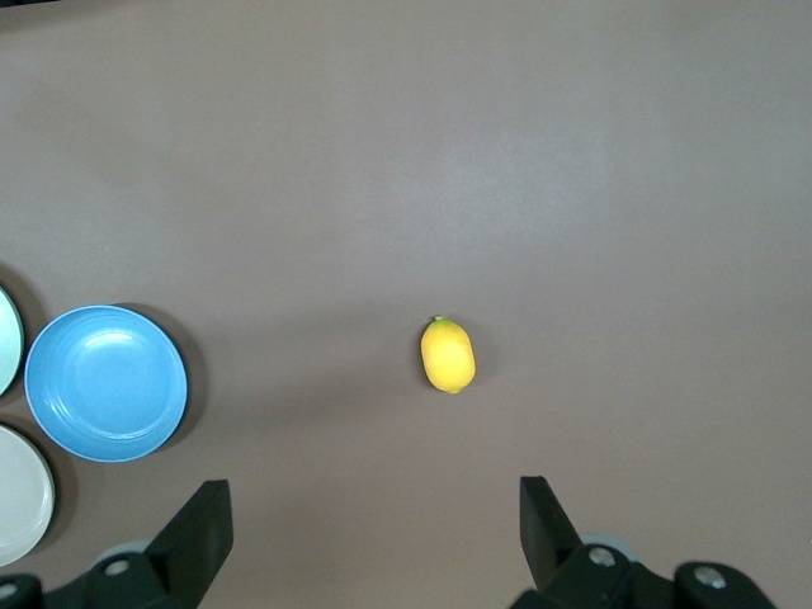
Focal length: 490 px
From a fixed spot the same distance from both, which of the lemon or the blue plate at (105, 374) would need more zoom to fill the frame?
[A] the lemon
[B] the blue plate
A
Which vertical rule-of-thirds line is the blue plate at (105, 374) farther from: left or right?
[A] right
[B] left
A
